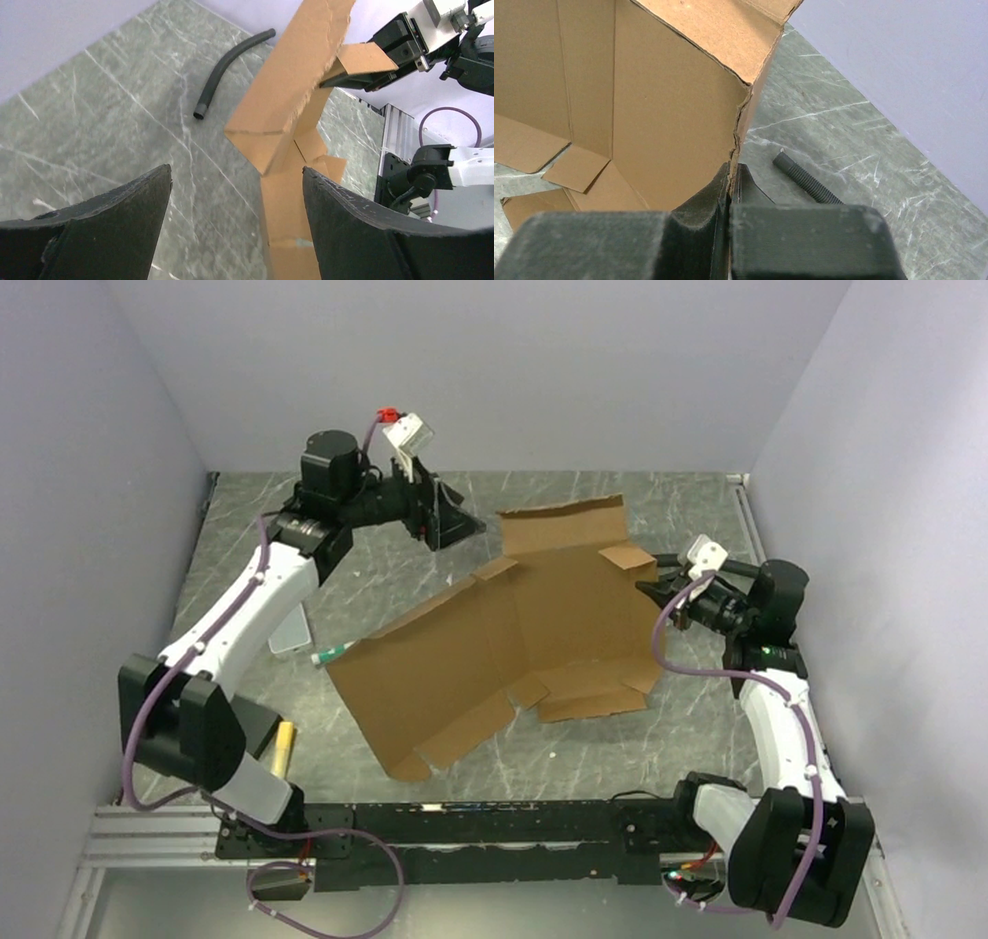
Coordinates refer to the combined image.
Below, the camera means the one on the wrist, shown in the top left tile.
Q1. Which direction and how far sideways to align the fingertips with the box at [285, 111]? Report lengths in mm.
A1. Something like 41 mm right.

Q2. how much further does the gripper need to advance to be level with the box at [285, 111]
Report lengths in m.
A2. Approx. 0.088 m.

